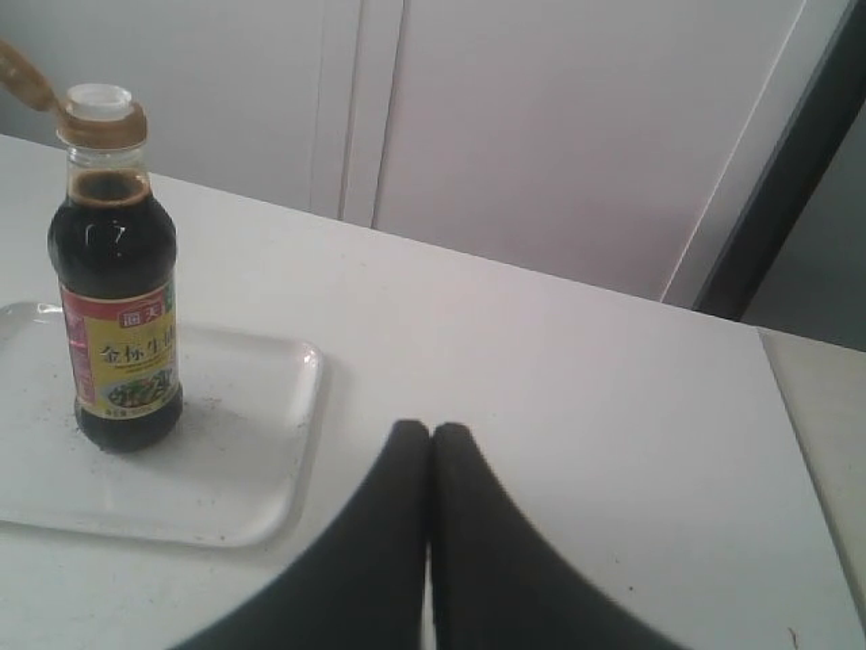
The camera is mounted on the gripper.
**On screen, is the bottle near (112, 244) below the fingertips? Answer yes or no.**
No.

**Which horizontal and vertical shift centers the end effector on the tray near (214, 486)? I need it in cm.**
13.9 centimetres left and 20.0 centimetres down, then it's aligned.

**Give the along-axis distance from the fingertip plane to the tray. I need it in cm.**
27.0 centimetres more.

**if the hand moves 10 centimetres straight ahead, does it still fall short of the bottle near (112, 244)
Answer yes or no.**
yes

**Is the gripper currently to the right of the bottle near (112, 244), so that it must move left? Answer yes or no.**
yes

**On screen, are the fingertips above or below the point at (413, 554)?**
The fingertips appear above the point at (413, 554) in the photo.

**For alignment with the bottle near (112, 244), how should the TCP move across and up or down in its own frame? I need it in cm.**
To line the gripper up with the bottle near (112, 244) in its own frame, it should move 16.8 centimetres left and 2.8 centimetres down.

